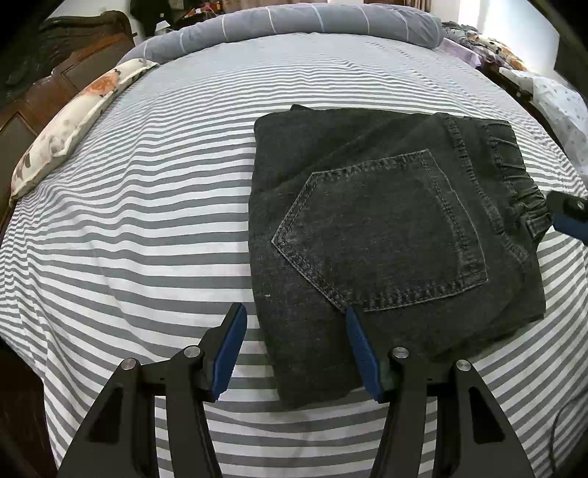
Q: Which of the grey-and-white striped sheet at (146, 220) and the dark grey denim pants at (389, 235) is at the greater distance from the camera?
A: grey-and-white striped sheet
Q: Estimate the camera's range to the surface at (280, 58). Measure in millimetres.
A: 363
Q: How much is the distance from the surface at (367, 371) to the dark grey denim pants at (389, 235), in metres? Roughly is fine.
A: 0.08
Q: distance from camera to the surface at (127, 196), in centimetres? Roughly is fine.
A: 18
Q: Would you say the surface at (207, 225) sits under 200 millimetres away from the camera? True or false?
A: true
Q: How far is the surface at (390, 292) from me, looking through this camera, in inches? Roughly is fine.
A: 5
